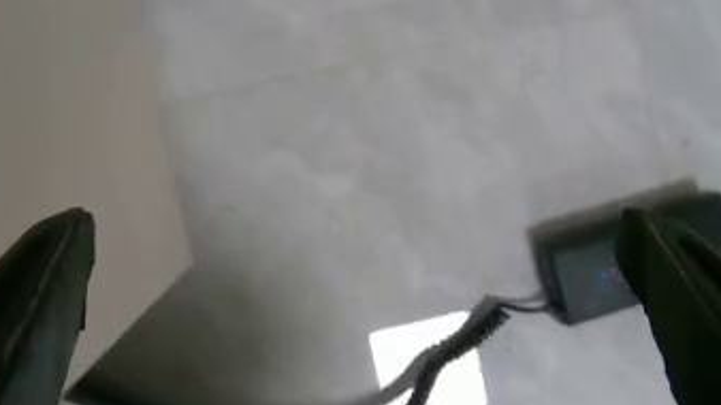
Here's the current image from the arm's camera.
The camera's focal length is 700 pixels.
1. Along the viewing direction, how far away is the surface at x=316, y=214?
Along the camera's viewing axis, the surface at x=316, y=214 is 808 millimeters out.
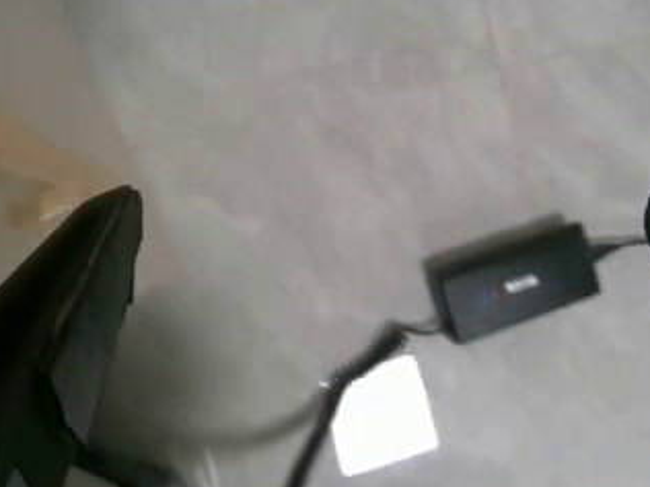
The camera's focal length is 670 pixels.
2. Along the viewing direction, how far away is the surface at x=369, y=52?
Along the camera's viewing axis, the surface at x=369, y=52 is 873 millimeters out.
